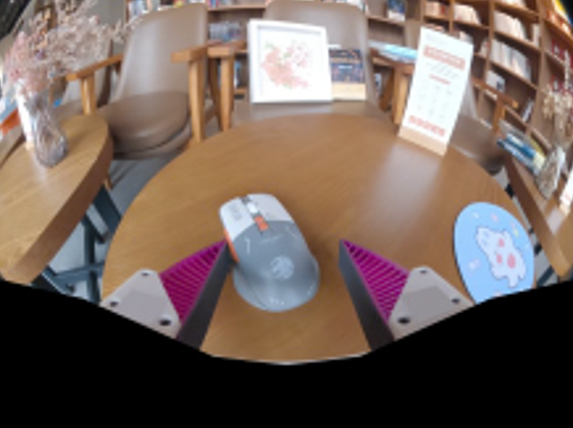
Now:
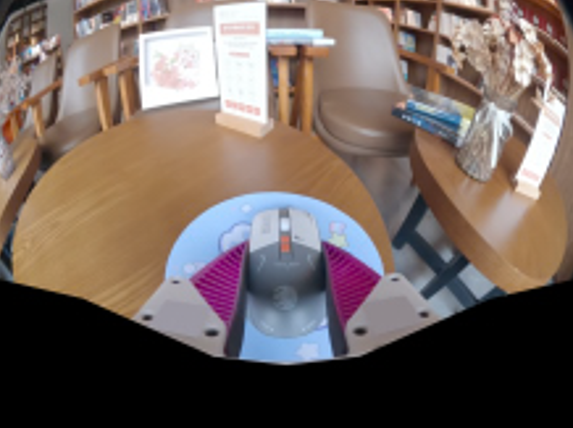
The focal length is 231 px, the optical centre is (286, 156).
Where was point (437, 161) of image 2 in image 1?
[529, 184]
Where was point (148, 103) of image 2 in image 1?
[259, 97]
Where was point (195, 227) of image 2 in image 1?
[457, 232]
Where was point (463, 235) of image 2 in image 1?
[544, 233]
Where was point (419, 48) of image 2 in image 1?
hidden
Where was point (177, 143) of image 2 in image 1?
[376, 151]
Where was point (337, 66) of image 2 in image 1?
hidden
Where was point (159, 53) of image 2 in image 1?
[270, 44]
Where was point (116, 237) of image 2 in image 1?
[396, 257]
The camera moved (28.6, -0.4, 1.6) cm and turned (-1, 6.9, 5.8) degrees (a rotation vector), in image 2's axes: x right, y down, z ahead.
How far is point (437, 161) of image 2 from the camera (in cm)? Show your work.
In image 1: (529, 184)
Lens distortion: too large to triangulate
Estimated depth ≈ 33.6 cm
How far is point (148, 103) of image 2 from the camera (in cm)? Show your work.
In image 1: (259, 97)
Lens distortion: too large to triangulate
Estimated depth ≈ 68.6 cm
